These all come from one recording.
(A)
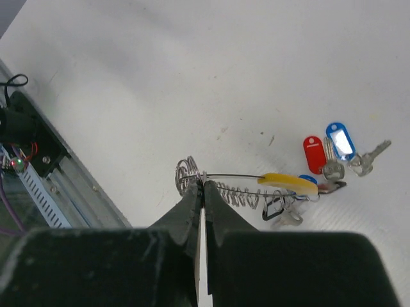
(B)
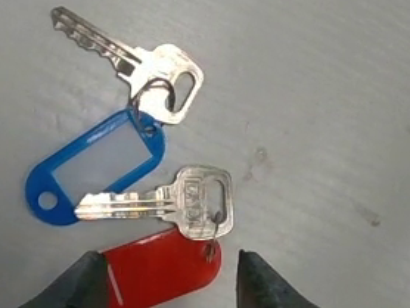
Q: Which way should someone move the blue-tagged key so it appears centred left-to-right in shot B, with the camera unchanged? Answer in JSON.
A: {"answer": "right"}
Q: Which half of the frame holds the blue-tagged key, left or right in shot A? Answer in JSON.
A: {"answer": "right"}
